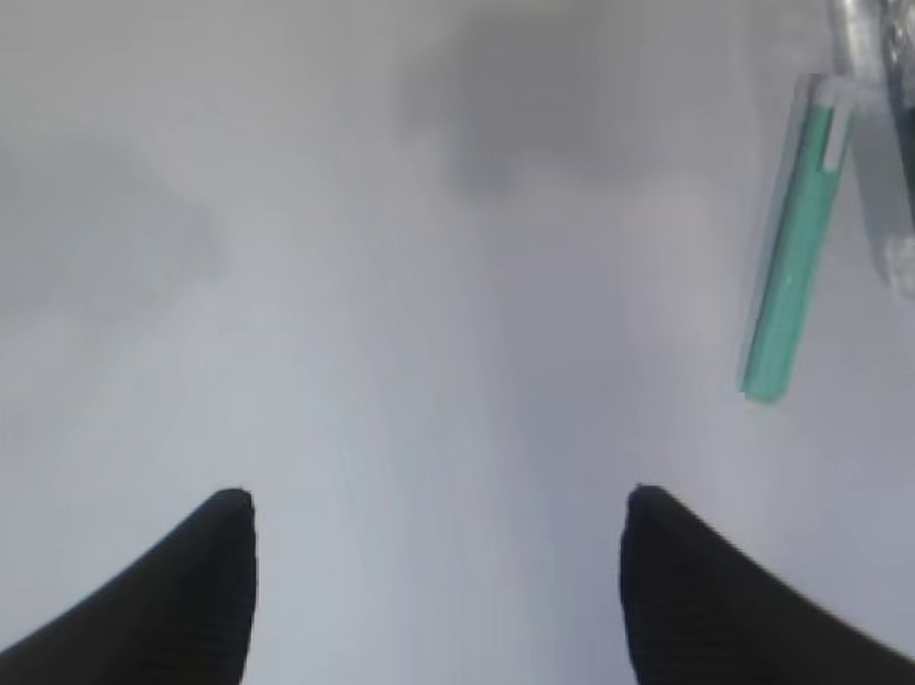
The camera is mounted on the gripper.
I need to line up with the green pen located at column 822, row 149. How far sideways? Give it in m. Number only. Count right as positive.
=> +0.143
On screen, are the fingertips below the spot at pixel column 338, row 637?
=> no
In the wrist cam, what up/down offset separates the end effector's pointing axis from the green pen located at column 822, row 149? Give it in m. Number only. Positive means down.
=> -0.042
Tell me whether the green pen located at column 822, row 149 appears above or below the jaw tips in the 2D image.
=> above
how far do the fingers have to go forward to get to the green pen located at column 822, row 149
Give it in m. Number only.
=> 0.191
